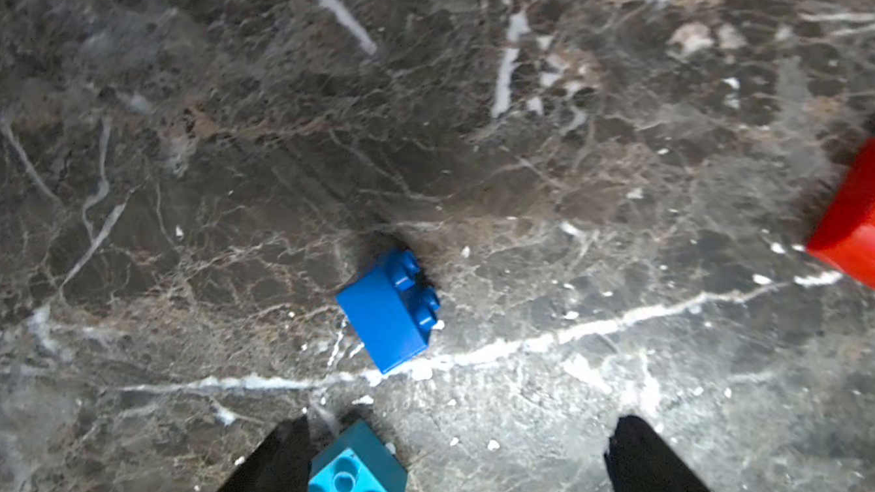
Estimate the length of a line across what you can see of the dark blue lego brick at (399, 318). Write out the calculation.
Actual size ≈ 3.2 cm
Edge pixels: (370, 269), (420, 352)
Size in the image = sqrt((420 - 370)^2 + (352 - 269)^2) = 97 px
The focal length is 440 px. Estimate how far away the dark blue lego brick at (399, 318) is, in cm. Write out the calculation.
Distance = focal length * actual size / size in the image = 440 * 3.2 / 97 = 14.5 cm
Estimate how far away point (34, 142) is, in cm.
18.4
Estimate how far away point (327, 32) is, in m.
0.176
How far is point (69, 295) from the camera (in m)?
0.188
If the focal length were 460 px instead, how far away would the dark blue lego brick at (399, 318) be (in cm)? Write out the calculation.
Distance = focal length * actual size / size in the image = 460 * 3.2 / 97 = 15.2 cm
